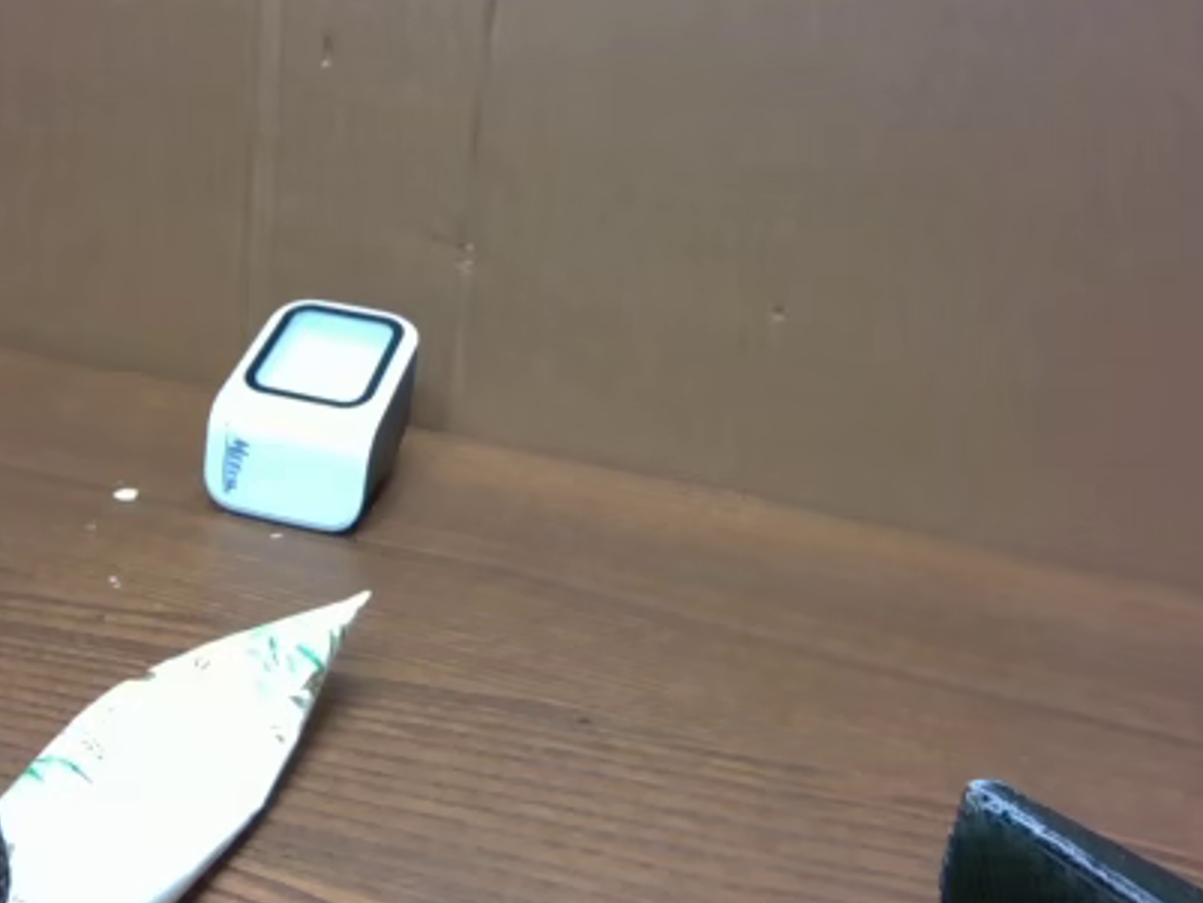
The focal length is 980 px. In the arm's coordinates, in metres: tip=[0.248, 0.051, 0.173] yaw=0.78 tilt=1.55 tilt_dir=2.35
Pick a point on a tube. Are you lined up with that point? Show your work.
Tube: at (139, 793)
Where the gripper would land if lowered vertically: below the image
Gap right in the image ≈ -0.084 m
Gap up in the image ≈ 0.151 m
Image right, in the arm's axes = (cos(yaw), sin(yaw)) = (cos(0.78), sin(0.78)) = (0.711, 0.703)
Image up, in the arm's axes = (-sin(yaw), cos(yaw)) = (-0.703, 0.711)
Move = gap right × image right + gap up × image up = -0.084 × (0.711, 0.703) + 0.151 × (-0.703, 0.711) = (-0.166, 0.048) m
Goal = tip + move = (0.248, 0.051) + (-0.166, 0.048) = (0.082, 0.099) m
Distance to move = √((-0.166)² + 0.048²) = 0.173 m
Lined up (within 0.02 m)? 0.173 ≥ 0.02, so no
